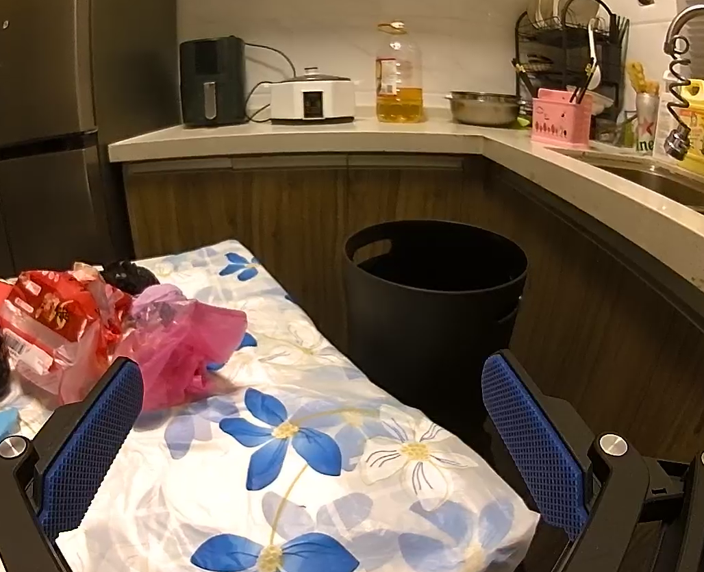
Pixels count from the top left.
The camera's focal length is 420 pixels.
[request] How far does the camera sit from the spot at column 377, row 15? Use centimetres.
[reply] Around 128.8 centimetres.
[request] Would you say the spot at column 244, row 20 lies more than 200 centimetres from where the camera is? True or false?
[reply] False.
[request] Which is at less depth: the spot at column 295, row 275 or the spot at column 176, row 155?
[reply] The spot at column 176, row 155.
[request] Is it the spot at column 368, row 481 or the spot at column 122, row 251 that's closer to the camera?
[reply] The spot at column 368, row 481.
